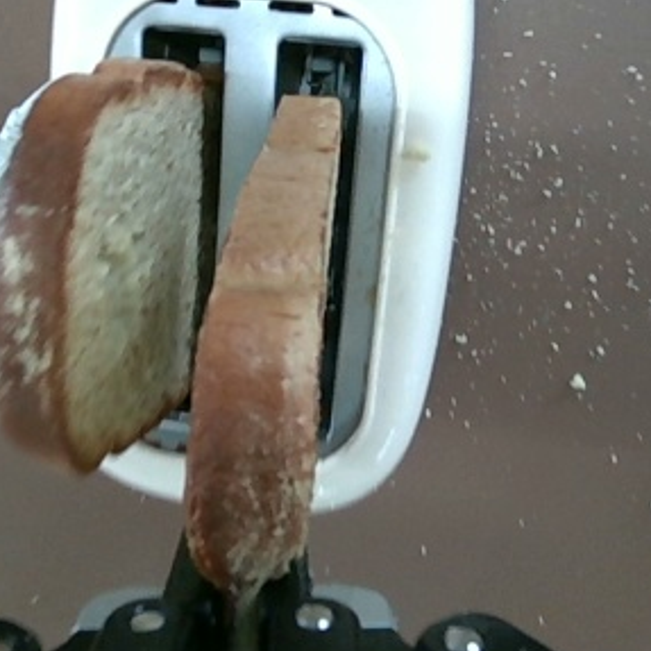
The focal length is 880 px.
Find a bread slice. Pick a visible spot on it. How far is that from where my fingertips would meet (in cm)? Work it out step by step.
Where the fingertips would meet: pixel (247, 551), depth ≈ 16.4 cm
Bread slice: pixel (96, 214), depth ≈ 20.9 cm
Forward = object depth - fingertip depth = 20.9 - 16.4 = 4.5 cm
Right of the fingertips ≈ -3.9 cm
Down from the fingertips ≈ -6.3 cm
Distance = √(forward² + right² + down²) = √(4.5² + (-3.9)² + (-6.3)²) = 8.7 cm
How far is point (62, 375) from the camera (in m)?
0.203
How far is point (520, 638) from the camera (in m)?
0.109
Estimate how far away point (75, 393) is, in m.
0.208
